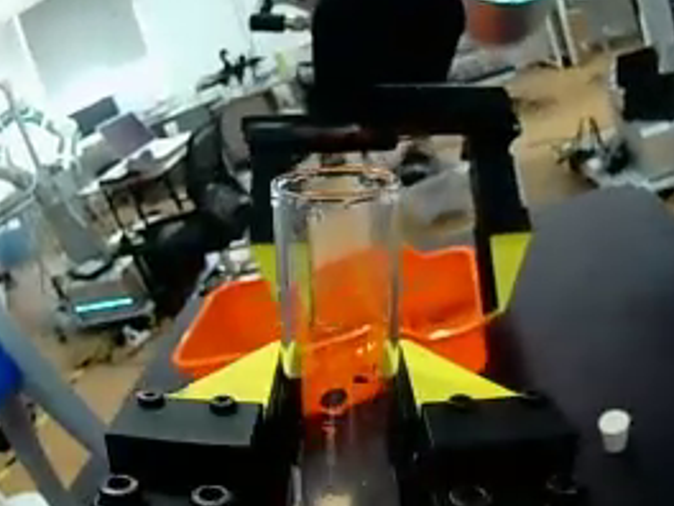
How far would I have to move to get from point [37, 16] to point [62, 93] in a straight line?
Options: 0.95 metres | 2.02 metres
0.95 metres
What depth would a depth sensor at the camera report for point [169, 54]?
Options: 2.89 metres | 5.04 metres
5.04 metres
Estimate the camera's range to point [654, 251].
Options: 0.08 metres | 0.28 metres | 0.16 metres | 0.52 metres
0.52 metres
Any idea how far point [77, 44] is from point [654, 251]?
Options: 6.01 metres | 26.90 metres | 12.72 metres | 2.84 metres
6.01 metres
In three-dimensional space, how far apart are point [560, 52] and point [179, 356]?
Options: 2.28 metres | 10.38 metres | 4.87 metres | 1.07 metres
4.87 metres
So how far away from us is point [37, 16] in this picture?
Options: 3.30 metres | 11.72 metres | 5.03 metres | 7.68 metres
5.03 metres
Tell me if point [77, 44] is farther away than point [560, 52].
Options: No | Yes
Yes
